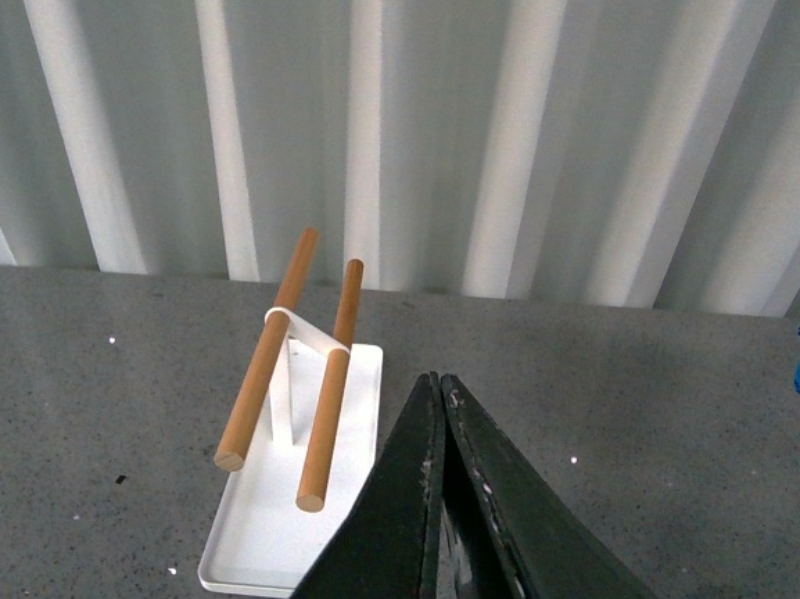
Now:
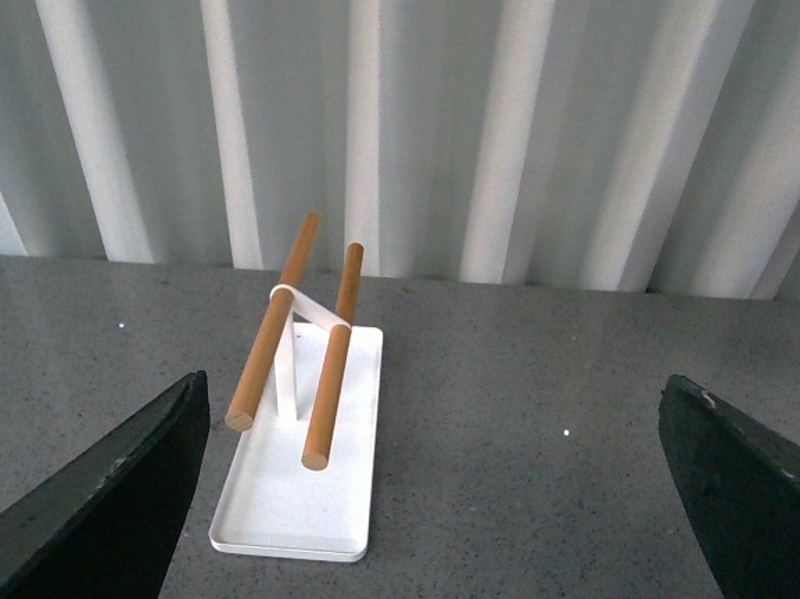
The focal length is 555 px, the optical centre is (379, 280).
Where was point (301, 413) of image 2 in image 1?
[297, 438]
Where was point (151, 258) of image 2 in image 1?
[144, 268]
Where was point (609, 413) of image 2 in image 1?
[618, 439]
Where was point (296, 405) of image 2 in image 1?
[292, 429]
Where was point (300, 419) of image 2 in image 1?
[296, 444]
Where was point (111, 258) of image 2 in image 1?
[103, 268]
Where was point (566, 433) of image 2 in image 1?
[573, 460]
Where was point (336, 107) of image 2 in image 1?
[336, 115]
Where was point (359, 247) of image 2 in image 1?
[359, 263]
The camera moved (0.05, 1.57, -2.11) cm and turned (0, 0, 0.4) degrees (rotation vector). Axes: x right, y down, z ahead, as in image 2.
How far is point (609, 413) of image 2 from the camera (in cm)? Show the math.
In image 1: (618, 439)
Lens distortion: small
Without the rotation = (618, 439) rotated by (0, 0, -0.4) degrees = (619, 437)
Parallax in y = 437 − 413 = 24 px
Pixels from centre = 437 − 280 = 157 px
Depth = (focal length × move down − pixels from centre × move ahead) ÷ parallax = (555 × 1.57 − 157 × (-2.11)) ÷ 24 = (871.35 − (-331.27)) ÷ 24 = 1202.62 ÷ 24 = 50.1 cm
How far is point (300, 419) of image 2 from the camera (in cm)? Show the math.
In image 1: (296, 444)
Lens distortion: small
Without the rotation = (296, 444) rotated by (0, 0, -0.4) degrees = (297, 445)
Parallax in y = 445 − 419 = 26 px
Pixels from centre = 445 − 280 = 165 px
Depth = (focal length × move down − pixels from centre × move ahead) ÷ parallax = (555 × 1.57 − 165 × (-2.11)) ÷ 26 = (871.35 − (-348.15)) ÷ 26 = 1219.5 ÷ 26 = 46.9 cm
